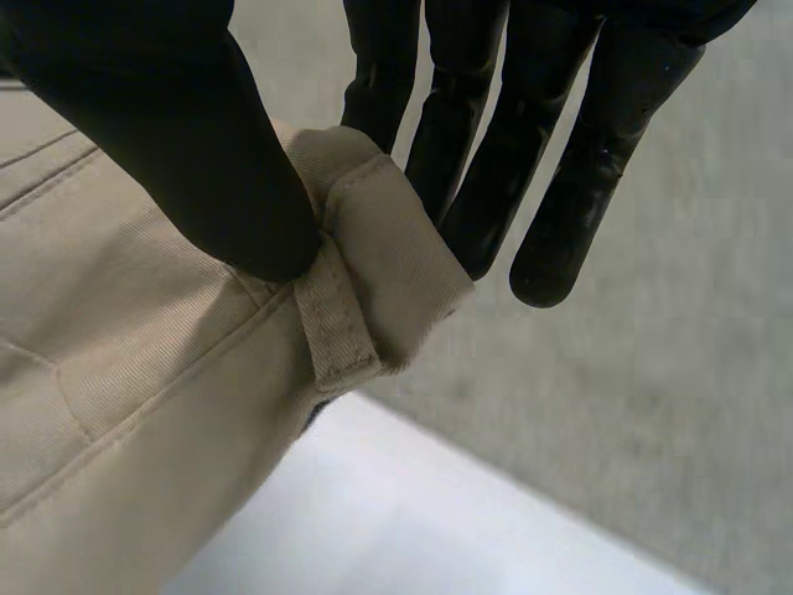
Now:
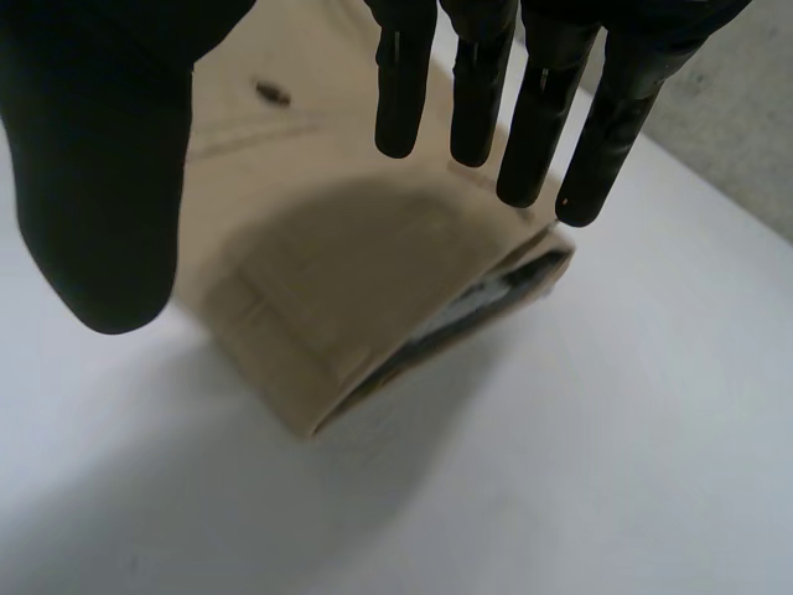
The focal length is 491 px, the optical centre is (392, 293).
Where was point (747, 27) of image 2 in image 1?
[568, 133]
